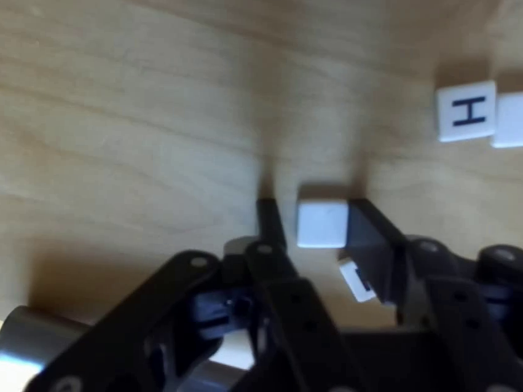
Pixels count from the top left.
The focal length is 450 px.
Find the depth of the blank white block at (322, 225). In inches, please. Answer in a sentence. Seen from the camera, the blank white block at (322, 225) lies at a depth of 6.6 inches.
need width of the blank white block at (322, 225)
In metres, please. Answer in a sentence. The blank white block at (322, 225) is approximately 0.018 metres in width.
